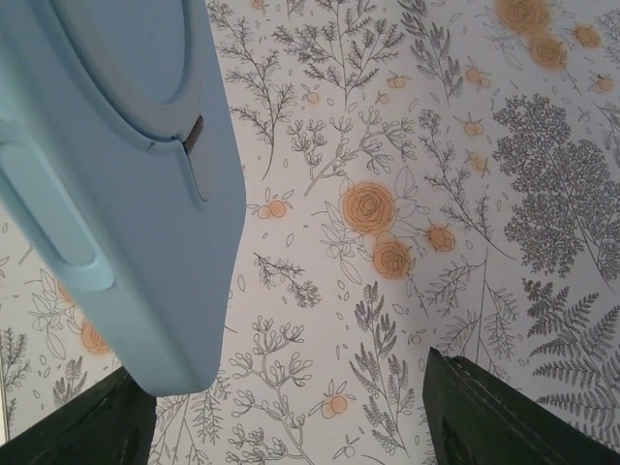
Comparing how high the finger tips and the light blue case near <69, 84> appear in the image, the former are lower.
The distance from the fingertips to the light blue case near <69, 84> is 0.075 metres.
